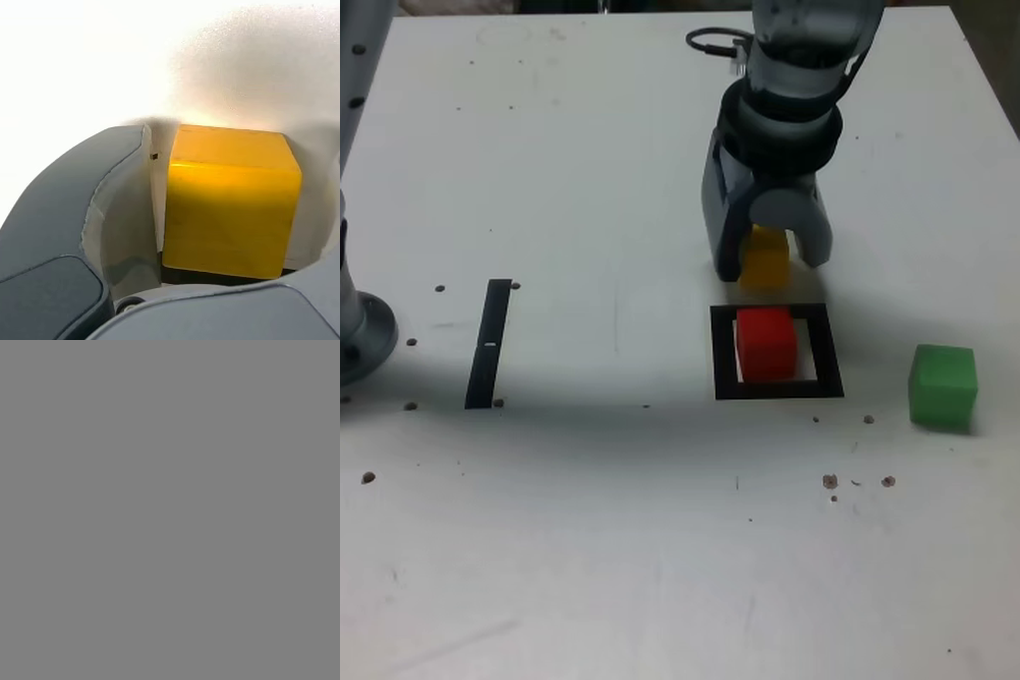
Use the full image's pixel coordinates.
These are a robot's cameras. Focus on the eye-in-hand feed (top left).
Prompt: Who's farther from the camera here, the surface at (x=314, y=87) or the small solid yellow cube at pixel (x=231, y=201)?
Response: surface at (x=314, y=87)

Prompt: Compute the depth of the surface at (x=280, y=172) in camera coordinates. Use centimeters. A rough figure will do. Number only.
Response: 12

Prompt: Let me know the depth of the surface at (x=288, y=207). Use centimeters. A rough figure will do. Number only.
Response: 12

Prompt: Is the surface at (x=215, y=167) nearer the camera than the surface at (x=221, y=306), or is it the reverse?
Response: surface at (x=221, y=306)

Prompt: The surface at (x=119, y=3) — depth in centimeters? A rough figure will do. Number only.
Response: 14

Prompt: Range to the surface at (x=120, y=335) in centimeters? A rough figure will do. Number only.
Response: 6

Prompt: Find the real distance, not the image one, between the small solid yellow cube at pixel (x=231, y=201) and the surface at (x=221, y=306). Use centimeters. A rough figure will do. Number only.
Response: 6

